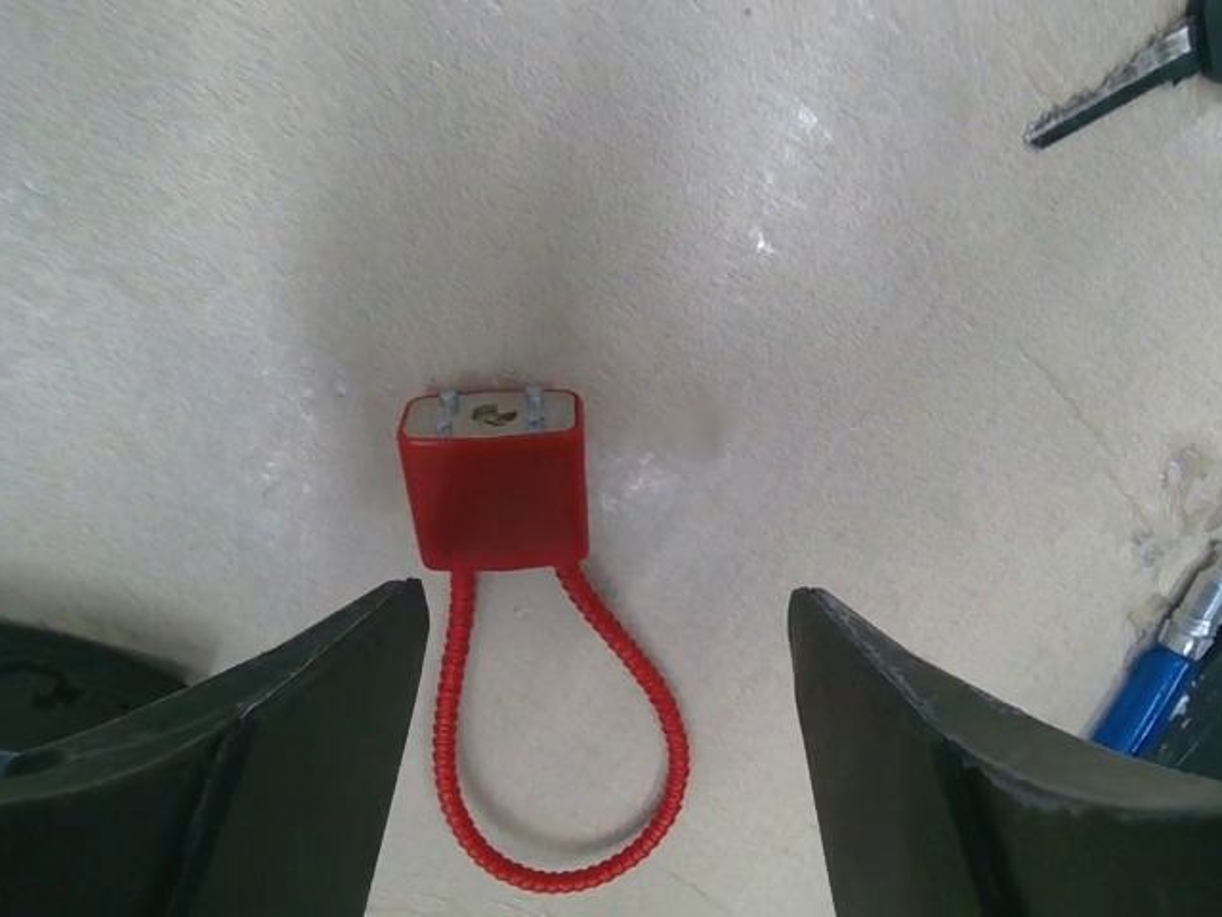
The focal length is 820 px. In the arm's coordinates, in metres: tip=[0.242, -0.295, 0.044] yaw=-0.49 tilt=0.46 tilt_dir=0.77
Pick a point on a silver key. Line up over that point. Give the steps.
Silver key: at (1161, 65)
Where the gripper would land: (594, 550)
Error right in the picture ≈ 0.113 m
Error up in the picture ≈ 0.092 m
Picture right, in the arm's axes = (cos(yaw), sin(yaw)) = (cos(-0.49), sin(-0.49)) = (0.882, -0.471)
Picture up, in the arm's axes = (-sin(yaw), cos(yaw)) = (0.471, 0.882)
Move = error right × picture right + error up × picture up = 0.113 × (0.882, -0.471) + 0.092 × (0.471, 0.882) = (0.143, 0.028) m
New position = tip + move = (0.242, -0.295) + (0.143, 0.028) = (0.385, -0.267) m
Distance to move = √(0.143² + 0.028²) = 0.146 m
Lined up before moving (within 0.02 m)? 0.146 ≥ 0.02, so no
